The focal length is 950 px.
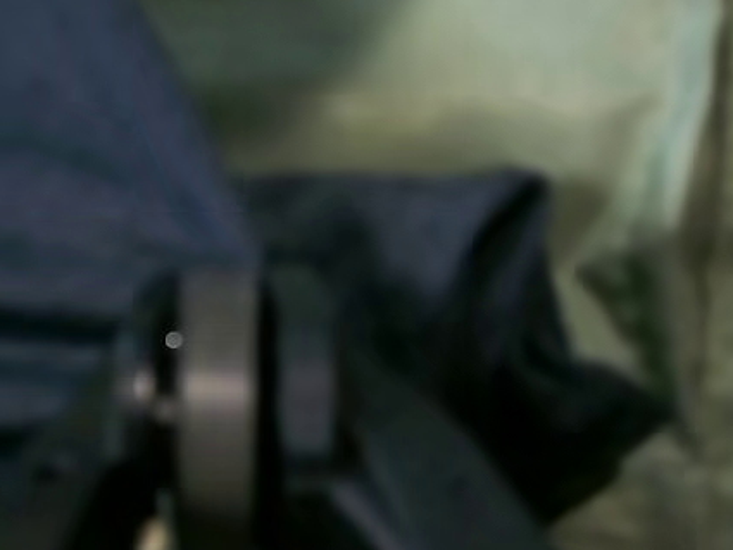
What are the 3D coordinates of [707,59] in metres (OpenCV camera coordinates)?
(0.052, -0.033, 0.161)

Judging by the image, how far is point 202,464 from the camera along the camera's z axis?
0.290ft

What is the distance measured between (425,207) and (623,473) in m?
0.050

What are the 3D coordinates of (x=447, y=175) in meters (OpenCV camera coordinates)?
(0.012, -0.016, 0.159)

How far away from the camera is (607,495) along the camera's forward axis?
14.5 cm

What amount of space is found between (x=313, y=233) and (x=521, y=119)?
42 millimetres

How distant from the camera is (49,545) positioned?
2.76 inches

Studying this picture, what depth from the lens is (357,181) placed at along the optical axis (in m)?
0.150

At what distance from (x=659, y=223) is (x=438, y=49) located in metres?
0.046

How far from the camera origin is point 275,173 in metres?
0.159

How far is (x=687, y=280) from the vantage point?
0.153m

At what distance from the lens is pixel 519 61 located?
0.540 ft

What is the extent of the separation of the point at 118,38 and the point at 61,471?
0.089m

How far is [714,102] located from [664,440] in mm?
54

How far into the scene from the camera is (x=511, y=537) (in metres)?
0.074

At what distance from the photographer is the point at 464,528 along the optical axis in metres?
0.075

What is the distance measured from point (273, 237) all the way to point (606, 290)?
0.171ft

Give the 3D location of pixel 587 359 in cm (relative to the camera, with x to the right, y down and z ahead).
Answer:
(3.2, 1.3, 14.7)
